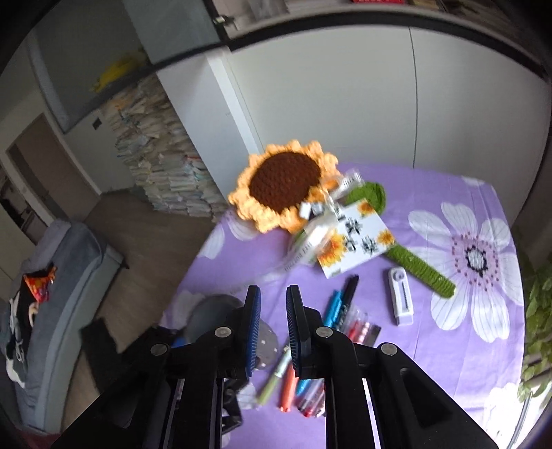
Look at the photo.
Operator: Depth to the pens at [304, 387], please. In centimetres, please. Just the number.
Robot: 19.6
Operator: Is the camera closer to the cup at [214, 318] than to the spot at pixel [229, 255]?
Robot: yes
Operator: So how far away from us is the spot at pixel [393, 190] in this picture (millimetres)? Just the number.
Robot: 343
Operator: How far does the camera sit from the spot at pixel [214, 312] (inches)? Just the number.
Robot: 7.9
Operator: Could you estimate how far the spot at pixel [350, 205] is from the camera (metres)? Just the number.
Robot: 0.310
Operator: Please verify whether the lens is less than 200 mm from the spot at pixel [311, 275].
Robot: no
